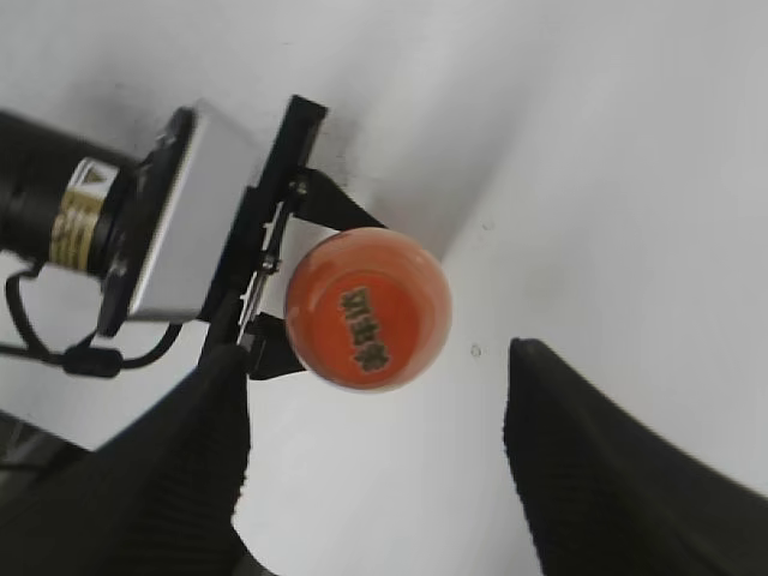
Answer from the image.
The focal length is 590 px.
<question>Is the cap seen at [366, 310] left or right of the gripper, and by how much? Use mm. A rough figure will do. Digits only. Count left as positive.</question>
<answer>3</answer>
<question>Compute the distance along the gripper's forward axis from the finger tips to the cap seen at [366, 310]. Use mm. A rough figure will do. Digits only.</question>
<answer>27</answer>
